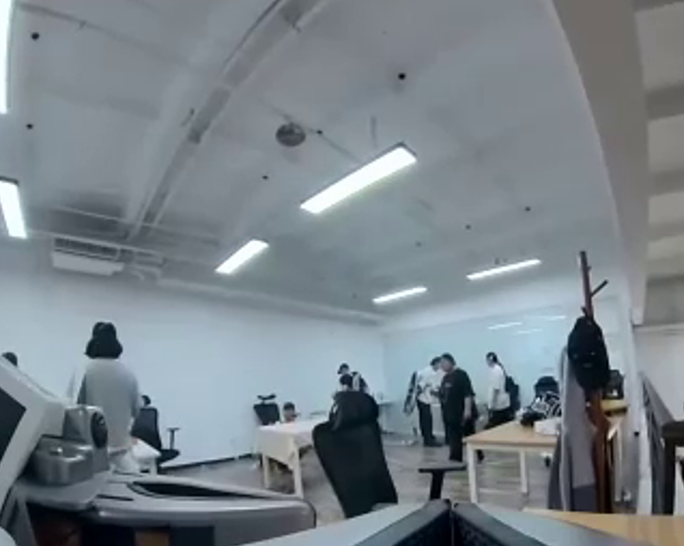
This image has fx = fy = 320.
Question: please estimate depth for the point at (x=682, y=327)
Give it in m. No need to be exact. Answer in JSON.
Answer: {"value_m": 3.9}

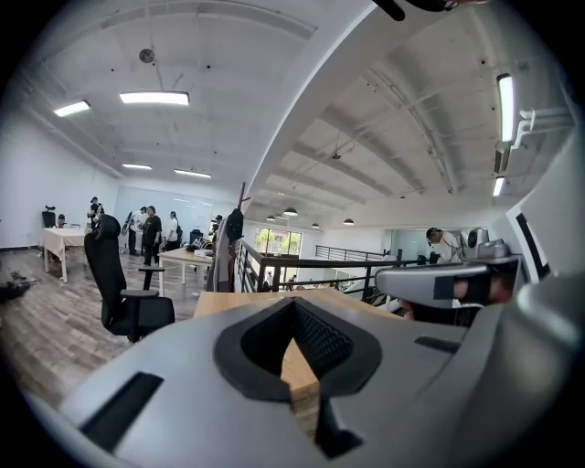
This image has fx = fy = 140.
Question: please estimate depth for the point at (x=354, y=129)
Give it in m. No need to be exact. Answer in JSON.
Answer: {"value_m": 2.4}

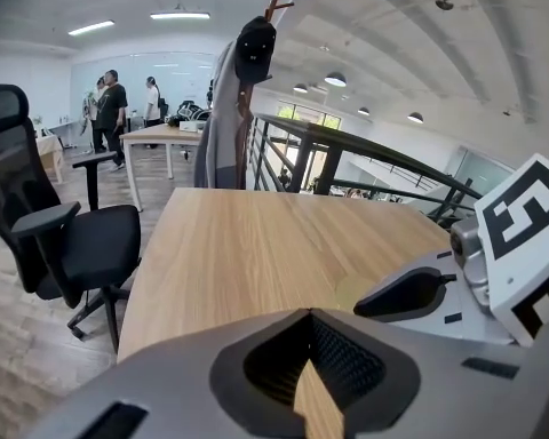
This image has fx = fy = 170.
Question: please estimate depth for the point at (x=321, y=89)
Give it in m. No need to be exact. Answer in JSON.
Answer: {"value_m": 5.3}

